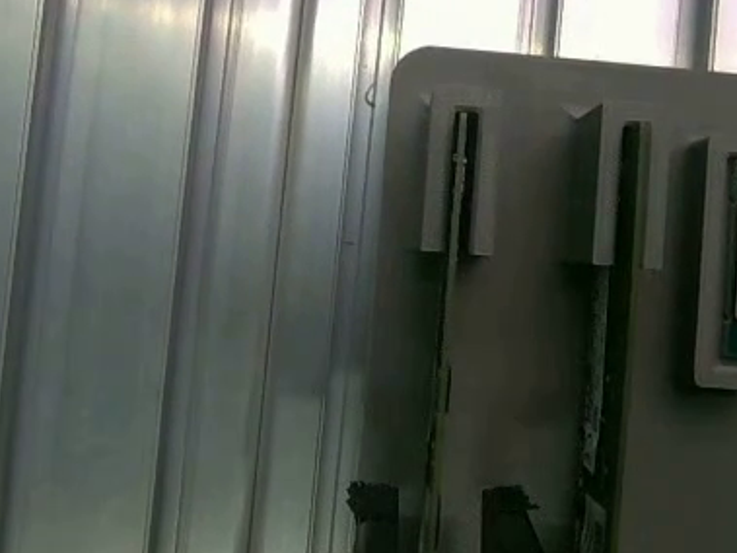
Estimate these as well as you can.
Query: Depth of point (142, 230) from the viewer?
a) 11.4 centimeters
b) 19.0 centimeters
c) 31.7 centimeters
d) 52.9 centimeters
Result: b
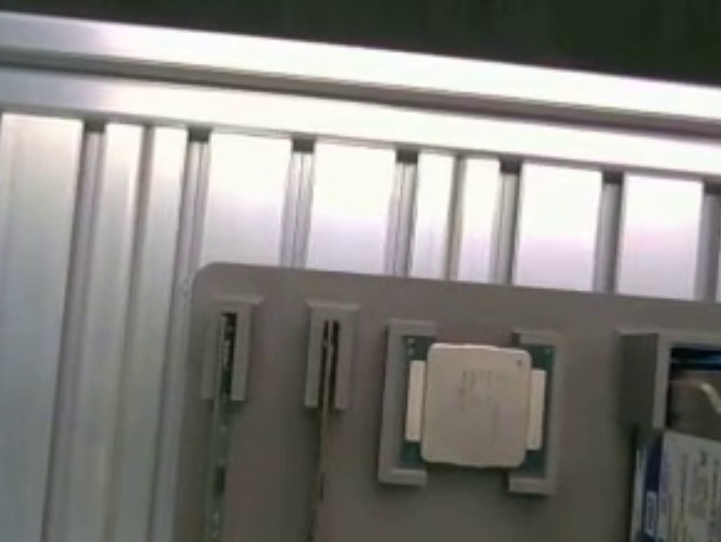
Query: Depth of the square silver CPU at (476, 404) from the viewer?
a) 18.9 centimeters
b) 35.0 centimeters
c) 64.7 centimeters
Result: b
